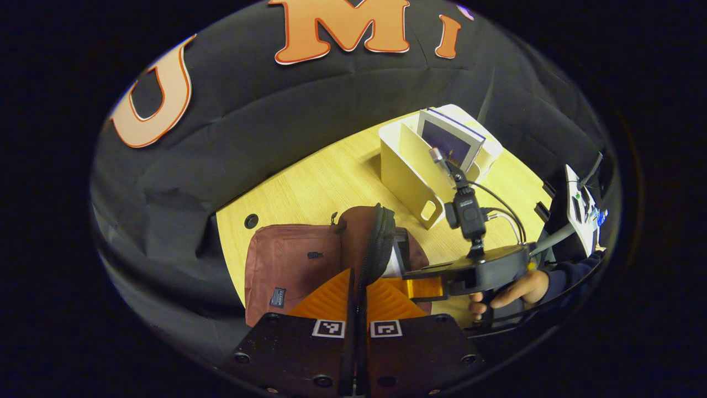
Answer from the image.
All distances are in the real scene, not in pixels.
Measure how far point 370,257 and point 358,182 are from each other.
I get 41.6 cm.
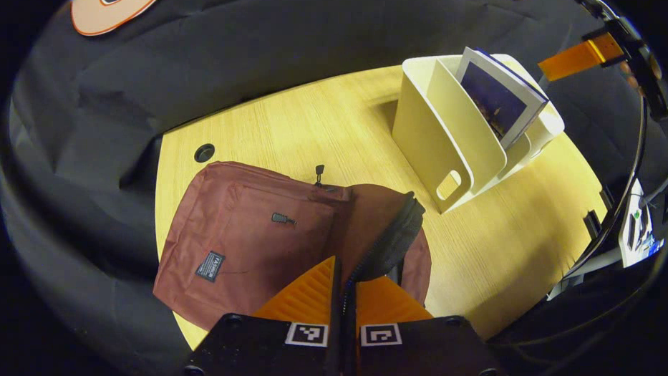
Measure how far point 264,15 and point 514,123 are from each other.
I get 47.3 cm.
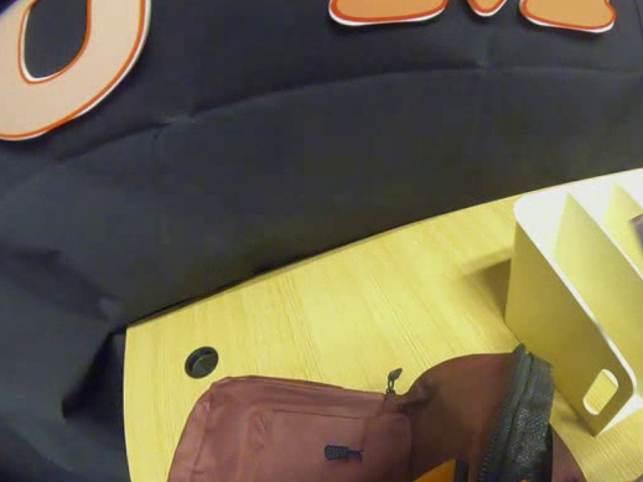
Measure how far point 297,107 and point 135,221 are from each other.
I get 25.0 cm.
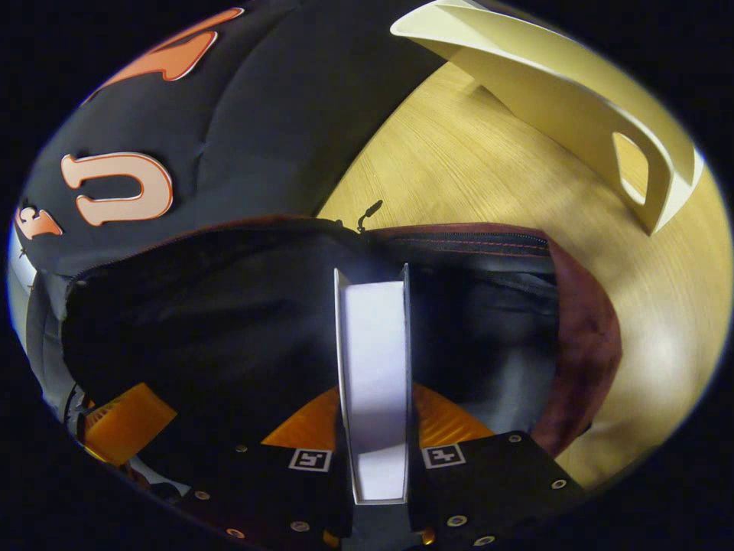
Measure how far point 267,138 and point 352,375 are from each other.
I get 43.3 cm.
